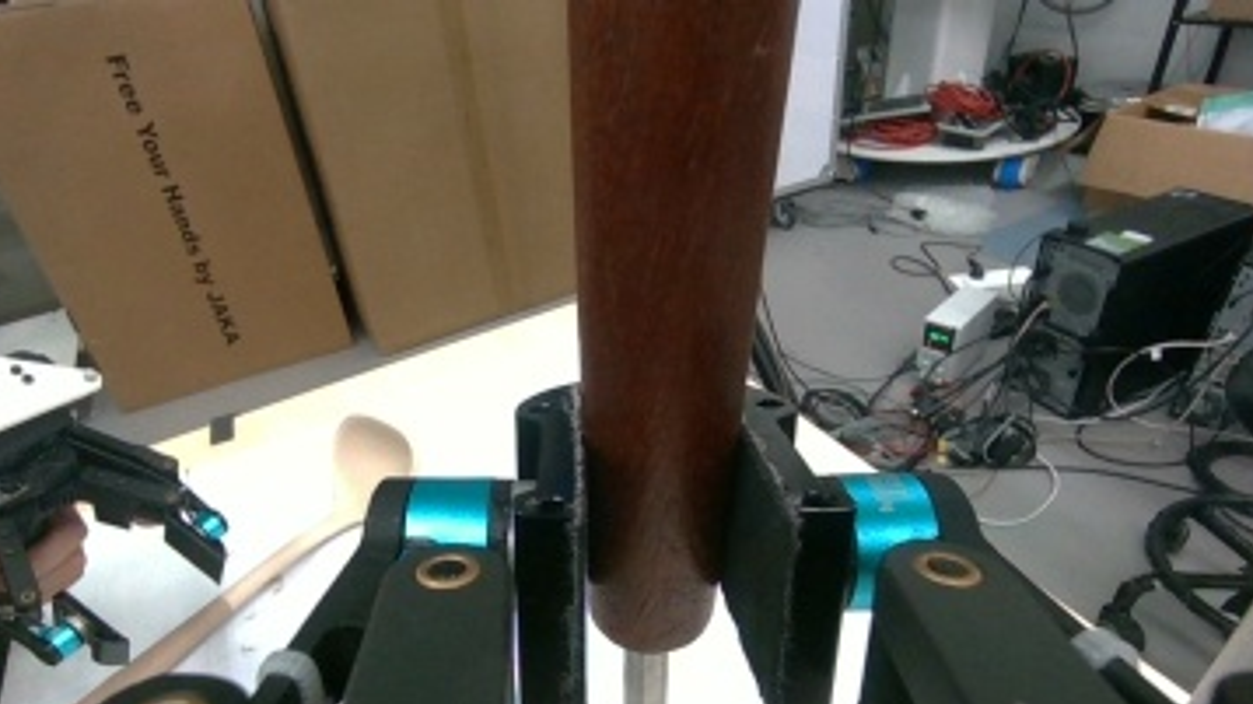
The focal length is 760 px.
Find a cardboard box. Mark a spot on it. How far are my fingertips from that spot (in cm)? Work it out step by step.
Where the fingertips would meet: pixel (631, 476), depth ≈ 11.2 cm
Cardboard box: pixel (113, 92), depth ≈ 163.5 cm
Ahead = object depth - fingertip depth = 163.5 - 11.2 = 152.3 cm
Right of the fingertips ≈ -99.9 cm
Down from the fingertips ≈ -71.8 cm
Distance = √(ahead² + right² + down²) = √(152.3² + (-99.9)² + (-71.8)²) = 195.8 cm
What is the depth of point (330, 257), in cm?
210.2
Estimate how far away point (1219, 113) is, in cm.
217.1
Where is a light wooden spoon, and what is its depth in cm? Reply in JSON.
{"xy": [372, 446], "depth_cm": 57.2}
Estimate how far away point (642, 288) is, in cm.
7.9
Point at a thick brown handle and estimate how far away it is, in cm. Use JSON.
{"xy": [680, 61], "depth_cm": 6.6}
